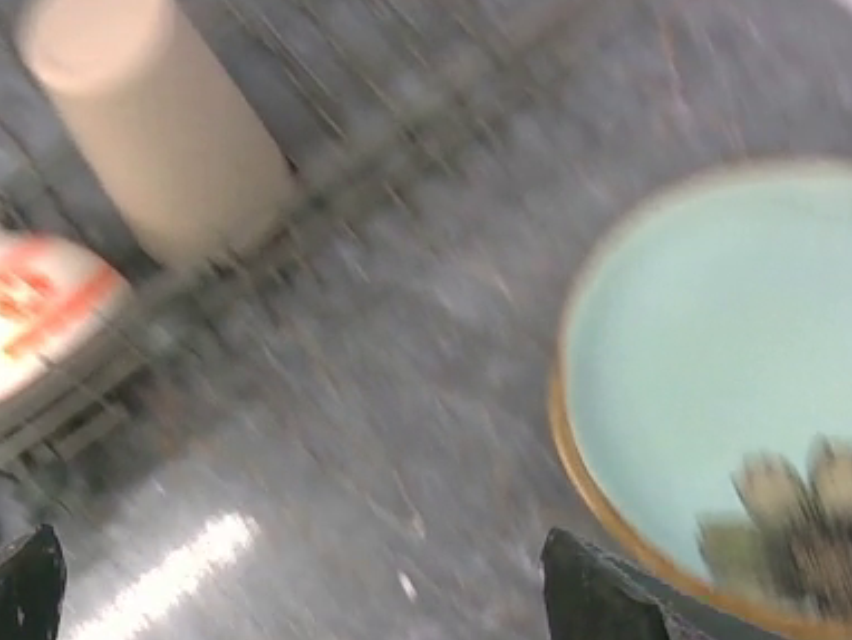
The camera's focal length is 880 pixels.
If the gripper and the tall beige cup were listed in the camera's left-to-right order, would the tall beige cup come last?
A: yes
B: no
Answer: B: no
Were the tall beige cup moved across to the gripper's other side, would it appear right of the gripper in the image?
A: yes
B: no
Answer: A: yes
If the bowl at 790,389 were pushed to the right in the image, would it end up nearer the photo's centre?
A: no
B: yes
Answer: A: no
